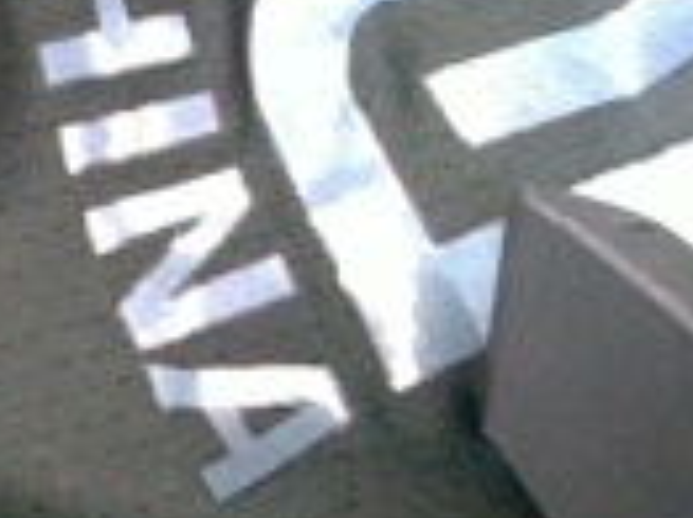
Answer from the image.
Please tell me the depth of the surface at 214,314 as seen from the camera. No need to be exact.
5 inches
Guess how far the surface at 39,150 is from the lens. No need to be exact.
5 inches
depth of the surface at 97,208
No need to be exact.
5 inches
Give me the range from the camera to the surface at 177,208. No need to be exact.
5 inches
